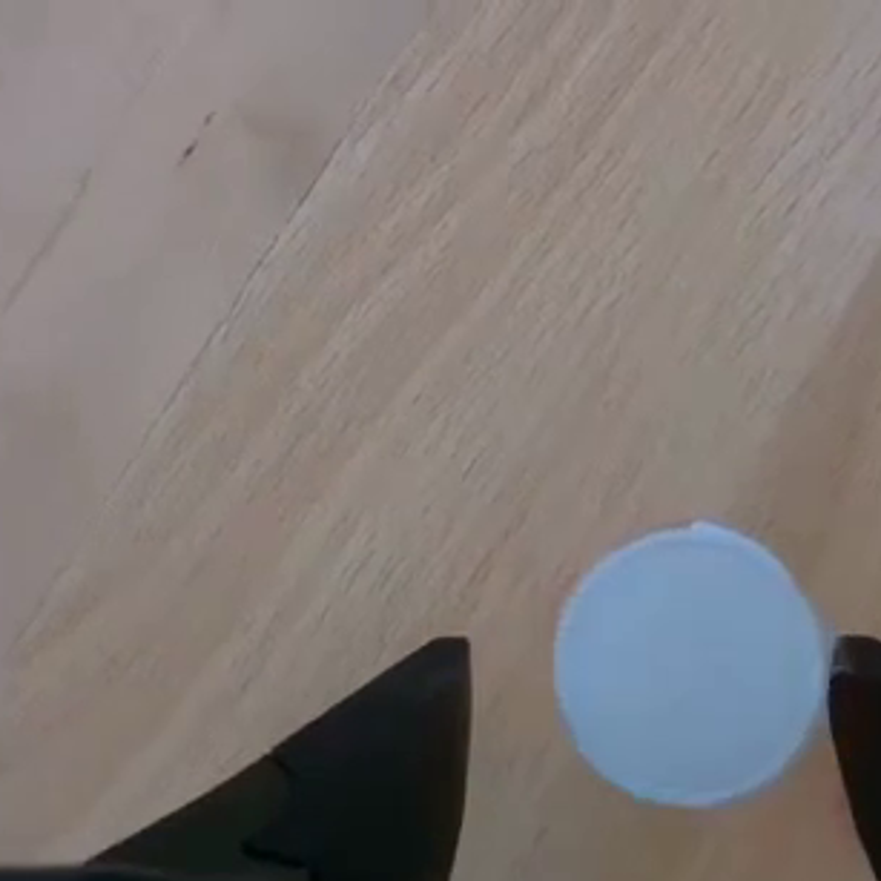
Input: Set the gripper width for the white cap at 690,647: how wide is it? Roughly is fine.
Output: 1 in
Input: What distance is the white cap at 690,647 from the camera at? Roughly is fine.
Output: 4 in
